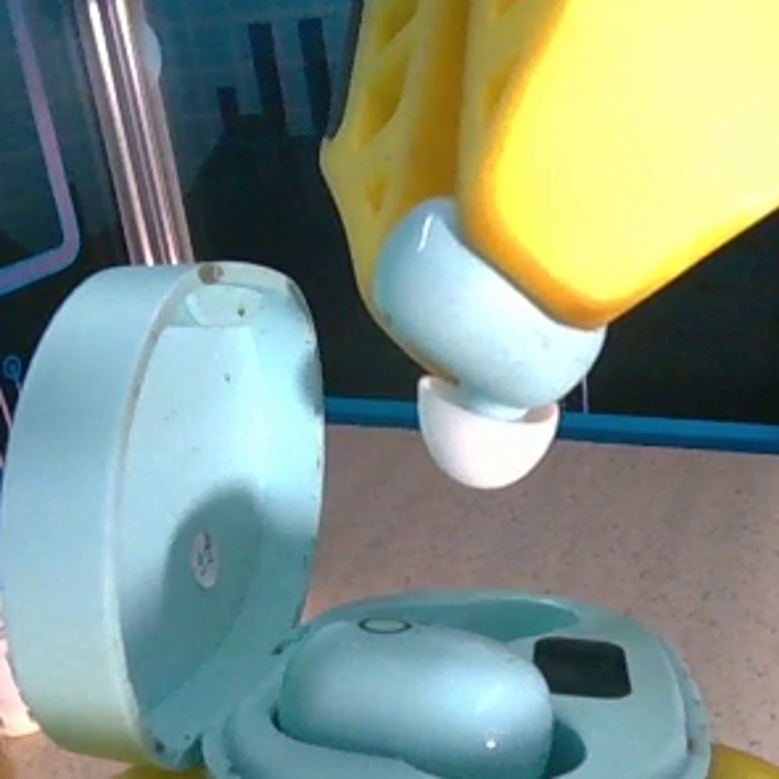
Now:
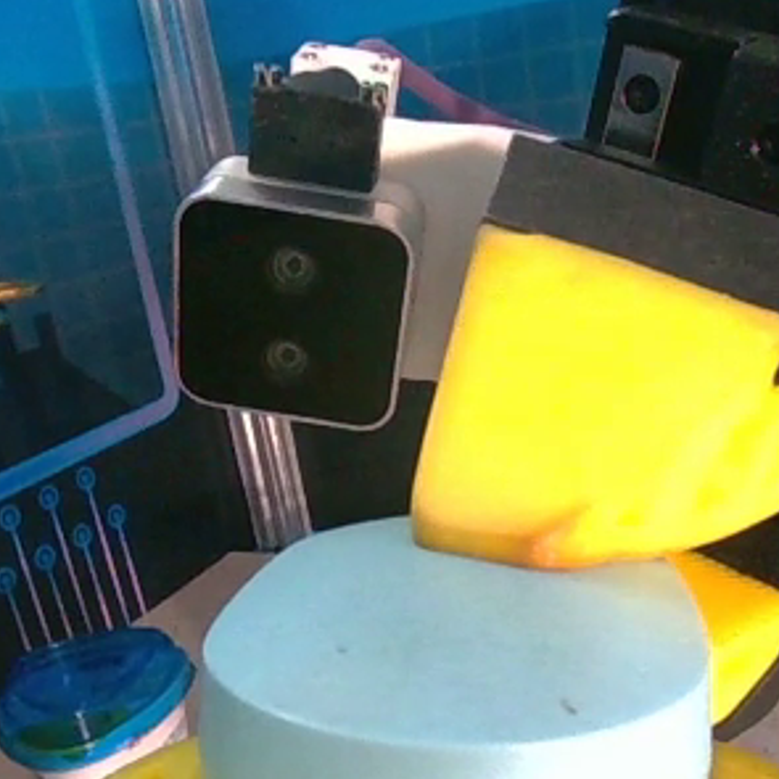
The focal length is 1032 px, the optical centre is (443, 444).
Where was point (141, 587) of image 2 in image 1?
hidden
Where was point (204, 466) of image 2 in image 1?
hidden
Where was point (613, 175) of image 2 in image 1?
moved
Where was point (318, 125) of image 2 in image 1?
moved
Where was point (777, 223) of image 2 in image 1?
moved
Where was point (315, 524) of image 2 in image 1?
hidden
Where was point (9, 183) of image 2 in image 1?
out of view
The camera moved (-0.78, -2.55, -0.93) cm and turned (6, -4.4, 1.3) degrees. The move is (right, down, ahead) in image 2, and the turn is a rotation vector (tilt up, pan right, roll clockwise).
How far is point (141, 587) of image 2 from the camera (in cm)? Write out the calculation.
Same point in image 1: hidden, so can't triangulate
Estimated depth ~ 82.0 cm
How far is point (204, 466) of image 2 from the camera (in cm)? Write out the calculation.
Same point in image 1: hidden, so can't triangulate
Estimated depth ~ 88.3 cm
